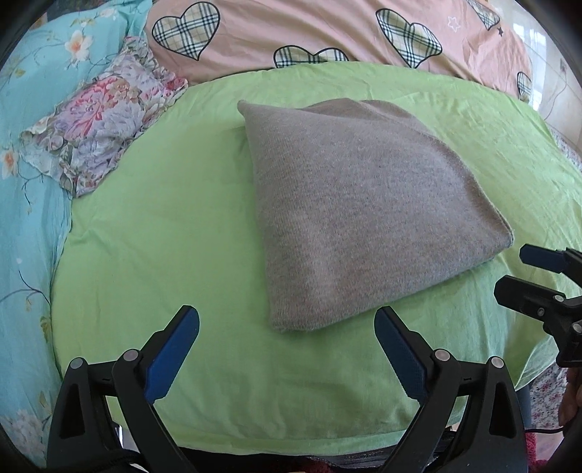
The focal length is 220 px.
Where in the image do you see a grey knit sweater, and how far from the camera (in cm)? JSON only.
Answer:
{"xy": [355, 203], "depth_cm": 15.7}

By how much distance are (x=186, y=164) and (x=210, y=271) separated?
199mm

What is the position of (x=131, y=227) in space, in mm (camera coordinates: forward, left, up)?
(229, 192, 20)

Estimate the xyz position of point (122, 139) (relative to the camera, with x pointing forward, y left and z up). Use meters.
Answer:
(0.363, 0.369, 0.236)

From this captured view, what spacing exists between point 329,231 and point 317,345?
79mm

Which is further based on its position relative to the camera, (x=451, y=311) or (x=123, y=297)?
(x=123, y=297)

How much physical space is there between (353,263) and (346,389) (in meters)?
0.09

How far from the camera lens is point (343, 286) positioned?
0.13 m

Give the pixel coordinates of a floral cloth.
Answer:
(98, 123)

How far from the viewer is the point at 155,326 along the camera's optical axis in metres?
0.16

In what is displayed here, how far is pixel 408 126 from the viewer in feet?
0.68

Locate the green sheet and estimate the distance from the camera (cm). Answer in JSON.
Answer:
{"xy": [164, 233], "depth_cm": 21.8}

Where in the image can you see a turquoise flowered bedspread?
[28,203]

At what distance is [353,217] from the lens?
154 mm

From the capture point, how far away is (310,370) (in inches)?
5.27

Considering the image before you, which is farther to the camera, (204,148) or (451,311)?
(204,148)

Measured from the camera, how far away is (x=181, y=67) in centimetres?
43.3

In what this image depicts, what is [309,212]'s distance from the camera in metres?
0.15

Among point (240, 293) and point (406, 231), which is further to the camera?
point (240, 293)

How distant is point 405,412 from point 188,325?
6.11 inches

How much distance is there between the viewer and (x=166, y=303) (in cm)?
17.1
